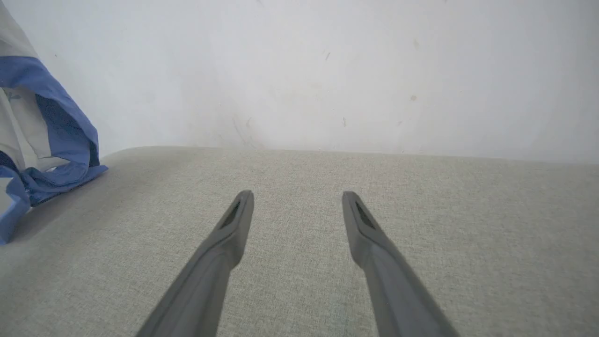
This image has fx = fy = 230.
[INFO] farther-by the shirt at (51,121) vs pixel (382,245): 9.4 in
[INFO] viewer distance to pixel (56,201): 13.3 in
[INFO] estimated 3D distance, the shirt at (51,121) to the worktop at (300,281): 16.2 in
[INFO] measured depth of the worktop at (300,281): 6.9 in
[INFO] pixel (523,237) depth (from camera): 7.4 in
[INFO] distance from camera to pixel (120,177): 14.6 in
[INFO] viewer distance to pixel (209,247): 3.1 in
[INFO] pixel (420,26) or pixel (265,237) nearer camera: pixel (265,237)
